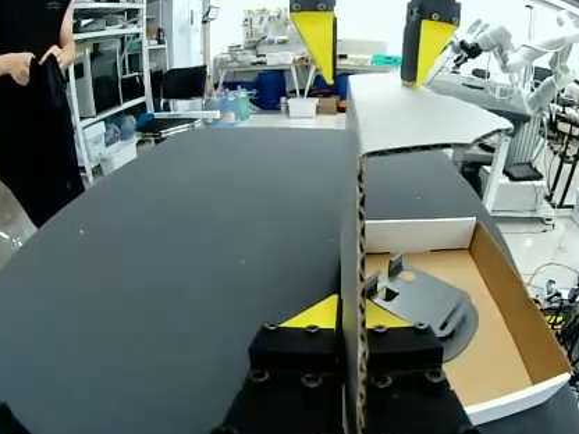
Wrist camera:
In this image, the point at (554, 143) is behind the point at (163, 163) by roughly 221 cm.
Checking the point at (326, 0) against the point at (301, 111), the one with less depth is the point at (326, 0).
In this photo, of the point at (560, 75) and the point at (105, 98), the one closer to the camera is the point at (560, 75).
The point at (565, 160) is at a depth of 133 cm.
